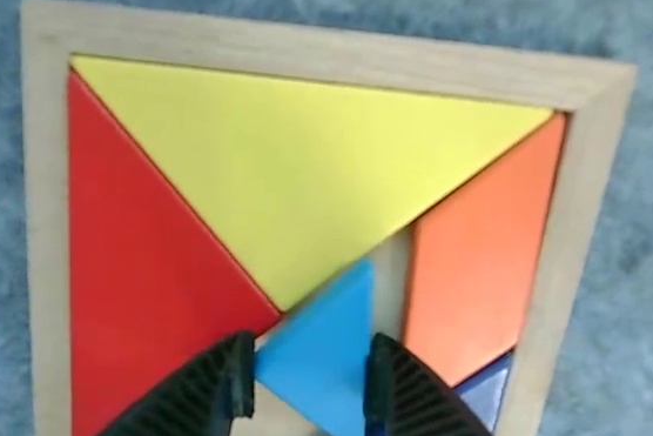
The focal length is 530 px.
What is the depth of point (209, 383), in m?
0.103
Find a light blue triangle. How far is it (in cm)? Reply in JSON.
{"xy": [312, 360], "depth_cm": 11.4}
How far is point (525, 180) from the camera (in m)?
0.110
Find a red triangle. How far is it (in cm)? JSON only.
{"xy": [159, 289], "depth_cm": 12.2}
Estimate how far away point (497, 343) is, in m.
0.121
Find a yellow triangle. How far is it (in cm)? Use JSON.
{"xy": [302, 172], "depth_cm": 11.1}
